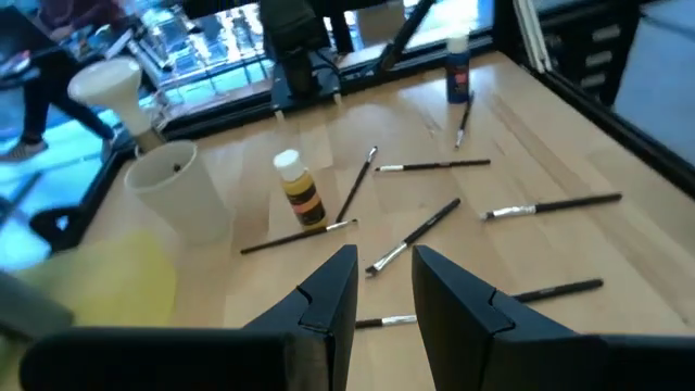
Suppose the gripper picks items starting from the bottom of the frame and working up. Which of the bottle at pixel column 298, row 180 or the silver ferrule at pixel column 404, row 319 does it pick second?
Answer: the bottle
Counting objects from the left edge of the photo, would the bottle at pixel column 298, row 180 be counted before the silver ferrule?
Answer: yes
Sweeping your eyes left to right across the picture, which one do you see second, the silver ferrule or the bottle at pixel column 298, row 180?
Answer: the silver ferrule
